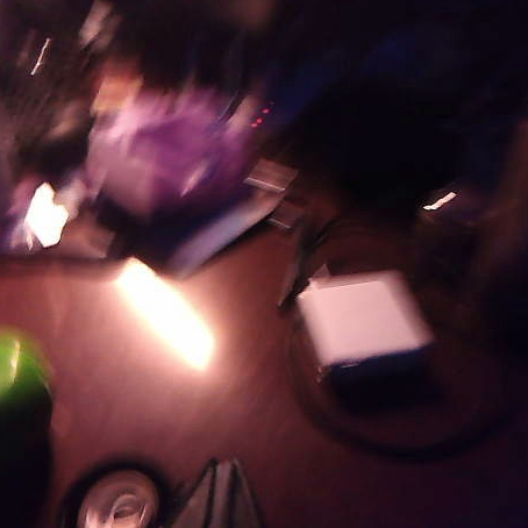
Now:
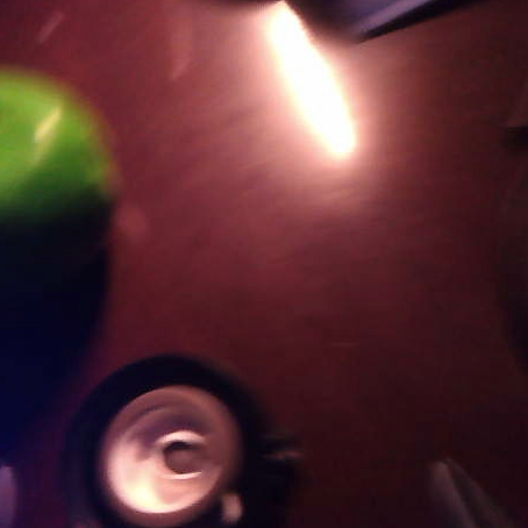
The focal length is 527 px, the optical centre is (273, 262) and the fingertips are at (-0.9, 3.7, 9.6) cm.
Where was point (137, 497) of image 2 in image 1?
out of view
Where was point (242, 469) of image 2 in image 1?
[159, 506]
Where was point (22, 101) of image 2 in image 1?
out of view
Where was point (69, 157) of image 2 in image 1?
[31, 372]
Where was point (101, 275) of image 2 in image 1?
[46, 453]
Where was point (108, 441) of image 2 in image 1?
[82, 515]
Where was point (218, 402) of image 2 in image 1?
[139, 474]
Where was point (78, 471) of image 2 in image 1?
out of view
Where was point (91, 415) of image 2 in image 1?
[67, 507]
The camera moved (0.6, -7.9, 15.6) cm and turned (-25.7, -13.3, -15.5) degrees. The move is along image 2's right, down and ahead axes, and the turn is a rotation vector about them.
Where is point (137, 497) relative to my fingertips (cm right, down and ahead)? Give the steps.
In image 1: out of view, so can't triangulate
Estimated depth ≈ 15.4 cm
Right of the camera = (x - centre x) × depth / focal length = (137 - 273) × 15.4 / 527 = -4.0 cm
Down from the camera = (y - centre y) × depth / focal length = (497 - 262) × 15.4 / 527 = 6.9 cm
Offset = (right, down, depth) - fingertips = (-4.0, 6.9, 15.4) - (-0.9, 3.7, 9.6) = (-3.1, 3.2, 5.8) cm
Would the fingertips close on that exact spot? no
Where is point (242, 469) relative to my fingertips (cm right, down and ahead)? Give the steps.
In image 1: (159, 506)
Lens distortion: small
Corrected for the turn = (159, 506) rotated by (25.7, 13.3, 15.5) degrees = (264, 234)
Shift in y = 234 - 469 = -235 px
Pixels from centre = 234 - 262 = -28 px
Depth = (focal length × move down - pixels from centre × move ahead) / shift = (527 × (-7.9) - (-28) × 15.6) / (-235) = (-4163.3 - (-436.8)) / (-235) = -3726.5 / (-235) = 15.9 cm
Right of the camera = (x - centre x) × depth / focal length = (242 - 273) × 15.9 / 527 = -0.9 cm
Down from the camera = (y - centre y) × depth / focal length = (469 - 262) × 15.9 / 527 = 6.2 cm
Offset = (right, down, depth) - fingertips = (-0.9, 6.2, 15.9) - (-0.9, 3.7, 9.6) = (0.0, 2.5, 6.3) cm
Would the fingertips close on that exact spot? no
